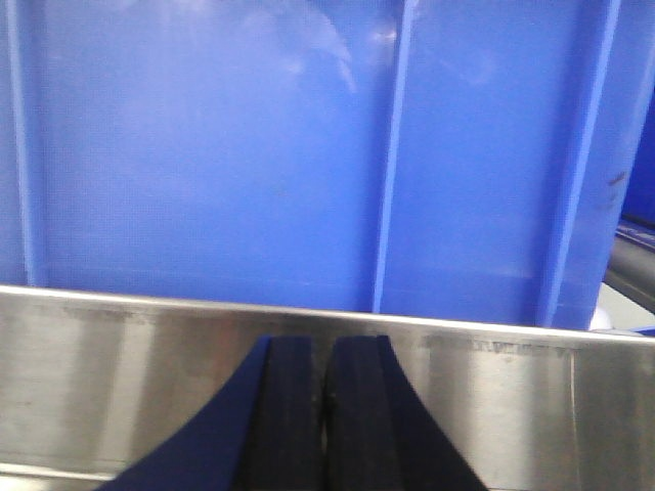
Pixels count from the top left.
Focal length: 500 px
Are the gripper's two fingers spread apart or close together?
The two fingers are close together.
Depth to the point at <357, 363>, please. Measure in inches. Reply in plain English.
The point at <357, 363> lies at roughly 3.7 inches from the camera.
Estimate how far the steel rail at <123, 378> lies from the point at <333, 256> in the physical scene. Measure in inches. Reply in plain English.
Straight-line distance, the point at <333, 256> to the steel rail at <123, 378>: 3.9 inches.
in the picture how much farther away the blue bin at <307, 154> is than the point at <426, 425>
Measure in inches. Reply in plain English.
The blue bin at <307, 154> is farther from the camera than the point at <426, 425> by 4.8 inches.
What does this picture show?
A close view of a blue plastic surface with vertical ribs behind a shiny metal ledge, with dark gripper fingers at the bottom.
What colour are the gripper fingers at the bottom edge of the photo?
Black or very dark
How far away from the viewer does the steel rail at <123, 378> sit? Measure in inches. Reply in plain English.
The photo places the steel rail at <123, 378> at a depth of 8.1 inches.
